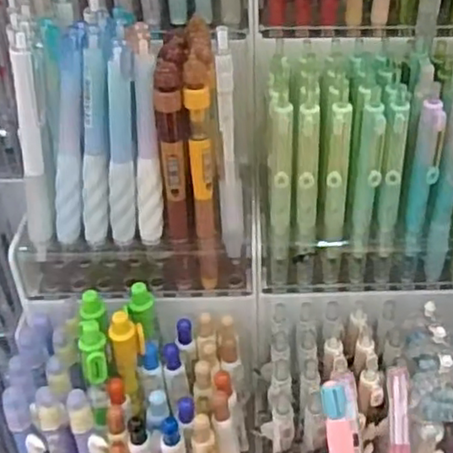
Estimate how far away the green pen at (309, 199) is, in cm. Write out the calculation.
Edge pixels: (309, 89), (303, 289)
Real span across the view ≈ 11.2 cm
Span in the image = √((309 − 303)² + (289 − 89)²) = 200 px
Focal length ≈ 640 px
Distance from the camera = focal length × real span ÷ span in the image = 640 × 11.2 ÷ 200 = 35.8 cm
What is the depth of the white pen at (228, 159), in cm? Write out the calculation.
Edge pixels: (222, 26), (235, 259)
Real span across the view ≈ 12.6 cm
Span in the image = √((235 − 222)² + (259 − 26)²) = 233 px
Distance from the camera = focal length × real span ÷ span in the image = 640 × 12.6 ÷ 233 = 34.6 cm
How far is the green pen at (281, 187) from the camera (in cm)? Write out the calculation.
Edge pixels: (281, 87), (281, 288)
Real span across the view ≈ 11.3 cm
Span in the image = 288 − 87 = 201 px
Distance from the camera = focal length × real span ÷ span in the image = 640 × 11.3 ÷ 201 = 36.0 cm
